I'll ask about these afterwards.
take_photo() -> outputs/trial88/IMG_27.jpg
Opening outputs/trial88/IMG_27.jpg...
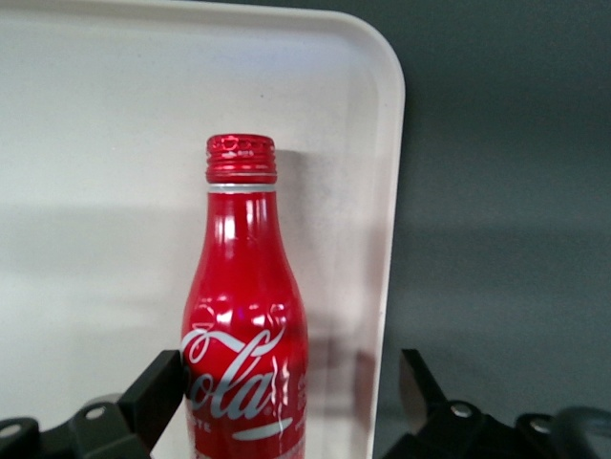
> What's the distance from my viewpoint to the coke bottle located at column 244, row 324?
Approximately 12.8 centimeters.
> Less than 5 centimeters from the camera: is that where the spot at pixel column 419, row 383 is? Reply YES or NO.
NO.
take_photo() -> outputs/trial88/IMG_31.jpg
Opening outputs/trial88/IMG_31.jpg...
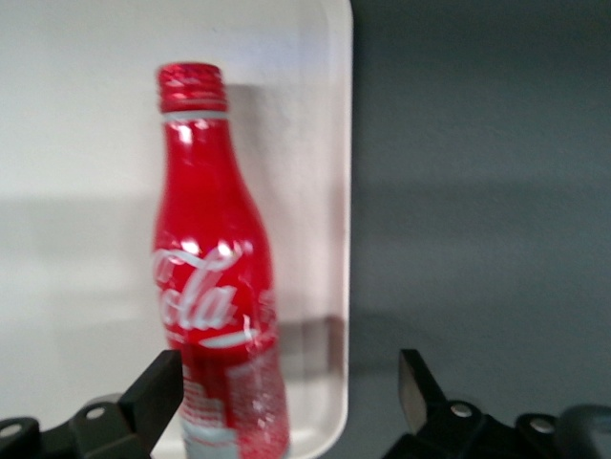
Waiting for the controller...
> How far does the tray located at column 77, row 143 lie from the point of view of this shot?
Approximately 18.1 centimeters.
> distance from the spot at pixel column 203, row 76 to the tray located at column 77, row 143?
Approximately 8.7 centimeters.
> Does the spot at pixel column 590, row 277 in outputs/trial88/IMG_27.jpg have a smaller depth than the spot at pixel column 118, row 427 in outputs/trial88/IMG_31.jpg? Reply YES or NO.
NO.
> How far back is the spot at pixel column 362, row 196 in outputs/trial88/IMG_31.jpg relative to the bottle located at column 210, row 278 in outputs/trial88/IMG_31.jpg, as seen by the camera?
Approximately 5.8 centimeters.
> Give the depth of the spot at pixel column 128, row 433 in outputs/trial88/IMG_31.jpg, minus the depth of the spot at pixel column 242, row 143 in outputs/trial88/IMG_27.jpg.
-5.2 centimeters.
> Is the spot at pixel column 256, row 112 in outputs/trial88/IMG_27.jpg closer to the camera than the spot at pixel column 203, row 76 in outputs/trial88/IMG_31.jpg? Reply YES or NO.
NO.
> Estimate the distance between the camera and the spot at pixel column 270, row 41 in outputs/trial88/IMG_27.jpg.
Approximately 17.2 centimeters.
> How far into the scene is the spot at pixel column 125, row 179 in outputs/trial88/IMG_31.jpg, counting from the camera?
Approximately 18.6 centimeters.
